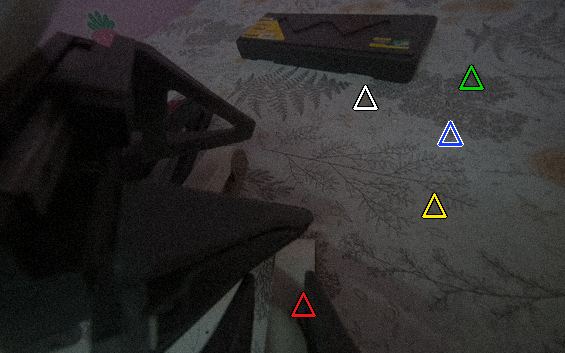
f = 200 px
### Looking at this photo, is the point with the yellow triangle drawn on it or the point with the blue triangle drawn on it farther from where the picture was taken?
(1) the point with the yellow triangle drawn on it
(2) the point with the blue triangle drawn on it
(2)

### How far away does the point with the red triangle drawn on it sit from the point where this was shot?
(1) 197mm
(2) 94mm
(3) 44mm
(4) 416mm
(2)

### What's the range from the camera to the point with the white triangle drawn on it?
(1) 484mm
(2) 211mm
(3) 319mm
(2)

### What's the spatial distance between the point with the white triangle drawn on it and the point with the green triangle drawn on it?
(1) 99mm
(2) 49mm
(1)

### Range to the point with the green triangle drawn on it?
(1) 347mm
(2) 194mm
(2)

